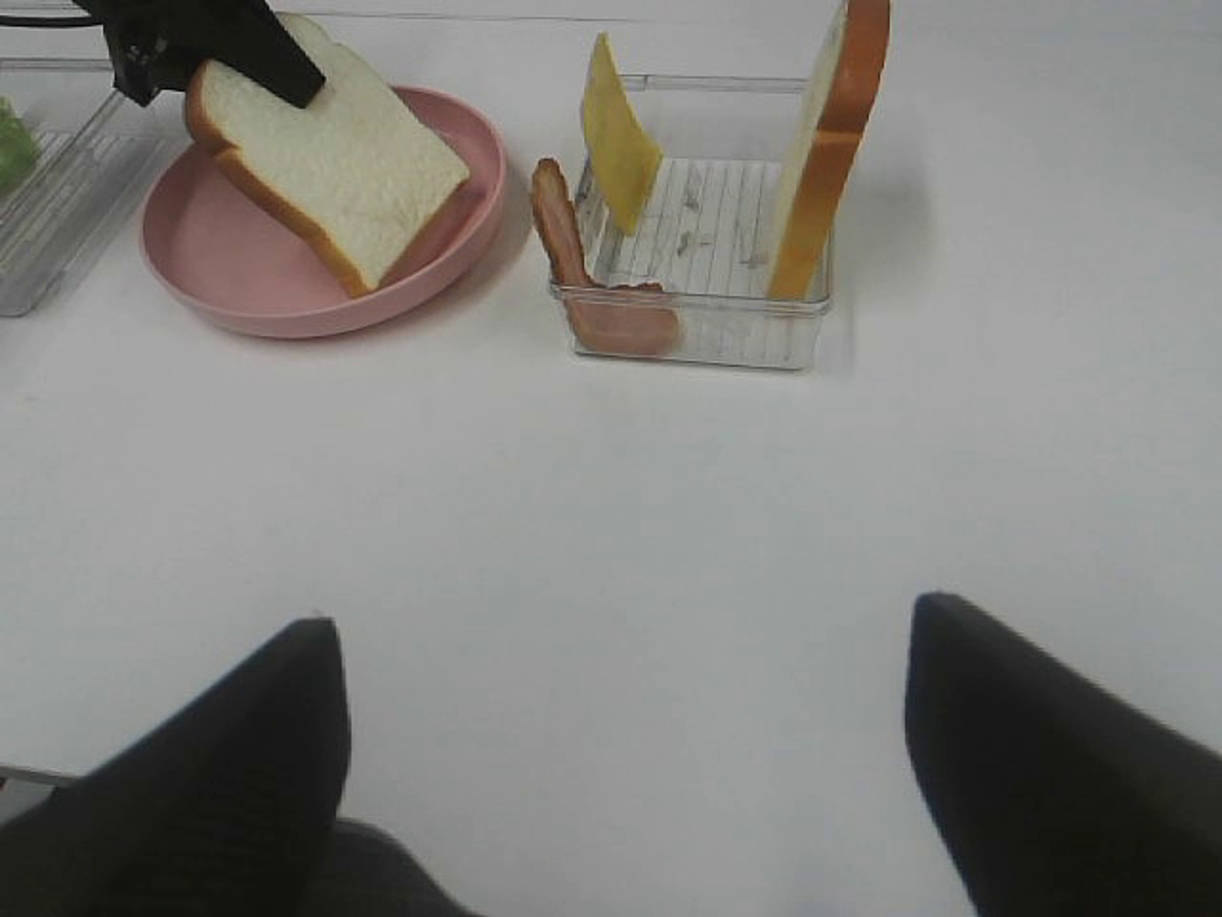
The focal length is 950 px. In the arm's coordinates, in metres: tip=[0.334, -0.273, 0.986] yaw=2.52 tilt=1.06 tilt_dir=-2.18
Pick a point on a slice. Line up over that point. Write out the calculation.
Slice: at (335, 161)
Spot straight below the gripper: below the picture
Error right in the picture ≈ -0.144 m
Error up in the picture ≈ 0.378 m
Picture right, in the arm's axes = (cos(yaw), sin(yaw)) = (cos(2.52), sin(2.52)) = (-0.813, 0.582)
Picture up, in the arm's axes = (-sin(yaw), cos(yaw)) = (-0.582, -0.813)
Move = error right × picture right + error up × picture up = -0.144 × (-0.813, 0.582) + 0.378 × (-0.582, -0.813) = (-0.103, -0.391) m
Target = tip + move = (0.334, -0.273) + (-0.103, -0.391) = (0.231, -0.664) m
Distance to move = √((-0.103)² + (-0.391)²) = 0.404 m
Lined up to begin with (within 0.02 m)? 0.404 ≥ 0.02, so no
